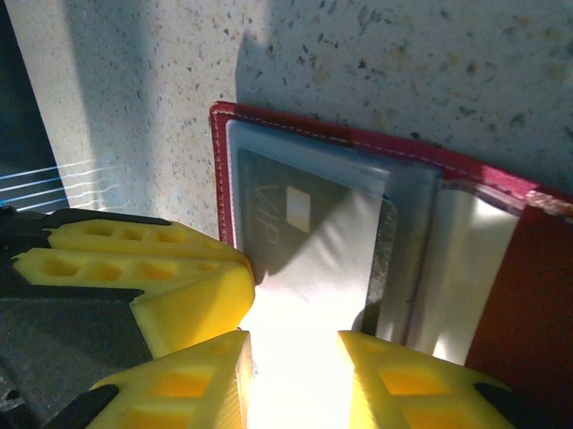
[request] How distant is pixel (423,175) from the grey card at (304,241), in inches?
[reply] The distance is about 1.4 inches.
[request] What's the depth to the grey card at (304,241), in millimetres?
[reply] I'd estimate 93 millimetres.
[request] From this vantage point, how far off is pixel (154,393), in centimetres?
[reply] Around 6.6 centimetres.
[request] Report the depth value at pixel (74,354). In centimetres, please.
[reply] Somewhere near 8.3 centimetres.
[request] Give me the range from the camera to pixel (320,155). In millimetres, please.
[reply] Somewhere near 81 millimetres.
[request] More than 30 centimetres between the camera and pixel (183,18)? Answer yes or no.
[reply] No
